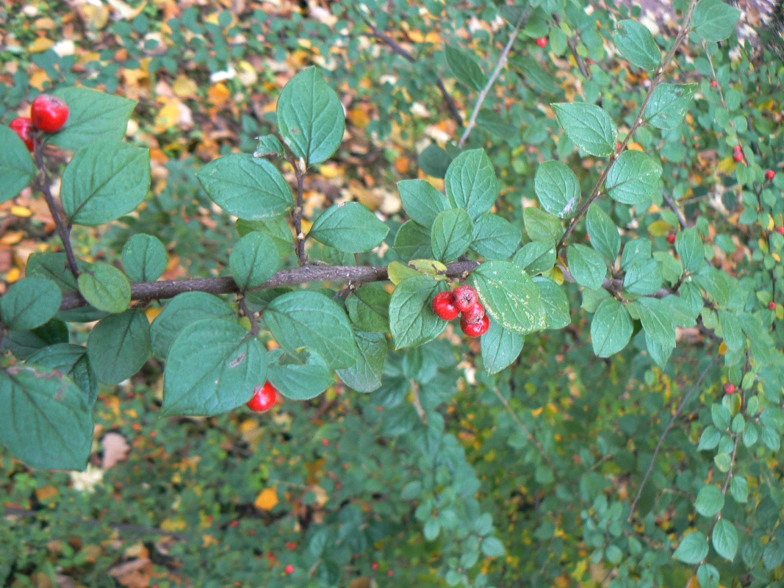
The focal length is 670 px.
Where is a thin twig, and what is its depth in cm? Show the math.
Position in the image: (666, 433)
Endpoints: (627, 519), (714, 357)
Size in the image = √((714 - 627)² + (519 - 357)²) = 184 px
Actual size ≈ 9.9 cm
Distance = focal length × actual size / size in the image = 670 × 9.9 / 184 = 36.0 cm
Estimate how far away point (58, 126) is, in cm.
17.0
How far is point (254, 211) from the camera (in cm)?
19.7
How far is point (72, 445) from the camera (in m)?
0.153
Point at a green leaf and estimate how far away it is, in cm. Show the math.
Position in the image: (212, 368)
Endpoints: (161, 409), (256, 338)
Size in the image = √((256 - 161)² + (409 - 338)²) = 119 px
Actual size ≈ 2.9 cm
Distance = focal length × actual size / size in the image = 670 × 2.9 / 119 = 16.3 cm
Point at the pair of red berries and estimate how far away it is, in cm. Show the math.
Position in the image: (41, 118)
Endpoints: (18, 134), (65, 103)
Size in the image = √((65 - 18)² + (134 - 103)²) = 56 px
Actual size ≈ 1.4 cm
Distance = focal length × actual size / size in the image = 670 × 1.4 / 56 = 16.7 cm
